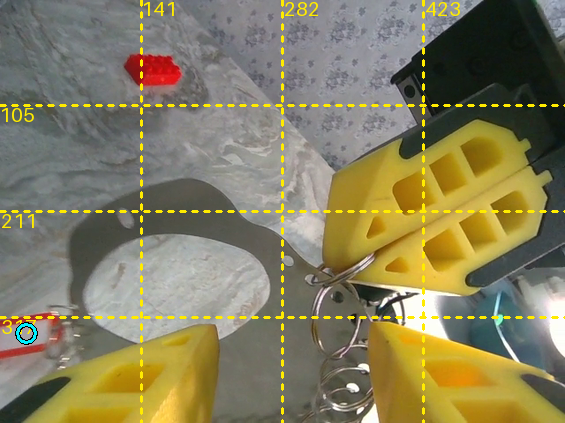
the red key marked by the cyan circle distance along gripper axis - 91 millimetres
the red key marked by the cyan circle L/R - left
